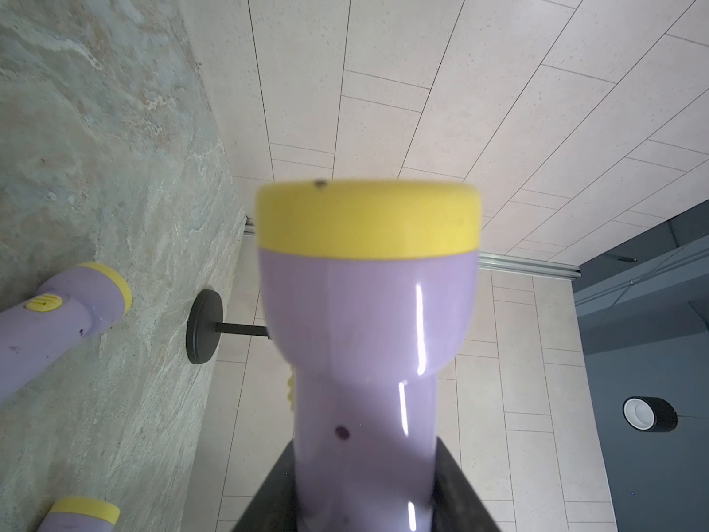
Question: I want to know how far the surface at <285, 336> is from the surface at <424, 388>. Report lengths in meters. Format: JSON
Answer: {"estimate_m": 0.03}

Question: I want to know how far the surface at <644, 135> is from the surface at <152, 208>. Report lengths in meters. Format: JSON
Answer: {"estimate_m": 0.71}

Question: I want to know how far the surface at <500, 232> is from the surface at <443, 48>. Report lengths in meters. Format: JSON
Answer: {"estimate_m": 0.47}

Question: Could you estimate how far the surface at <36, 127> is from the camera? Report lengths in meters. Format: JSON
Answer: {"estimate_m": 0.20}

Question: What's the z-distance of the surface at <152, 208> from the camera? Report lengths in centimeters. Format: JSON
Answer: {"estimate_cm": 33}

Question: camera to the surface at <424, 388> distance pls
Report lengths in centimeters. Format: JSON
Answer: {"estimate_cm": 7}

